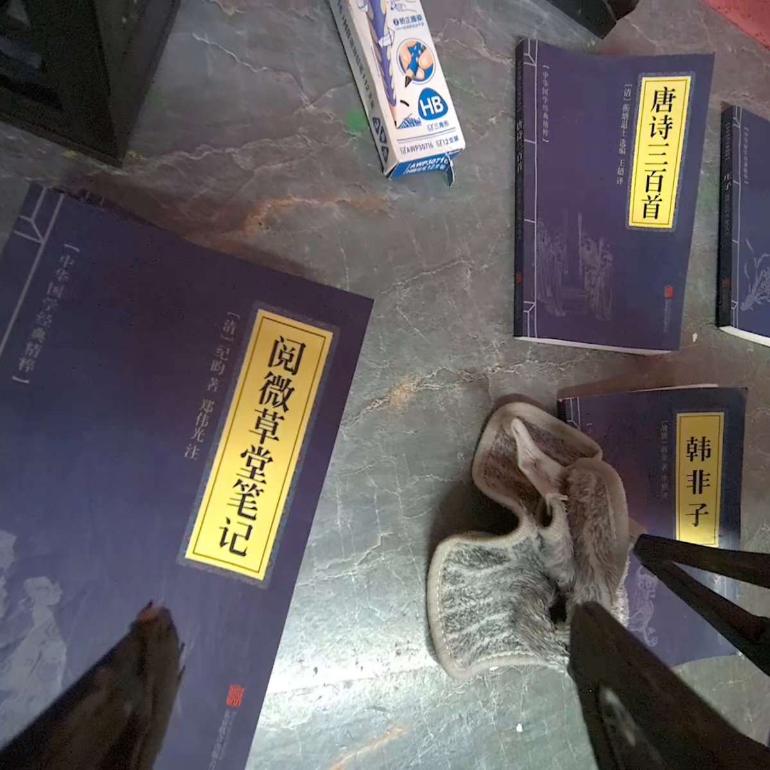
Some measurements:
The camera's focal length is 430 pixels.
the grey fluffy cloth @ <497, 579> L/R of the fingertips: right
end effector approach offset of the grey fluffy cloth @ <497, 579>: 11 cm
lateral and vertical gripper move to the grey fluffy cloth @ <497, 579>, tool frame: right by 7 cm / down by 12 cm
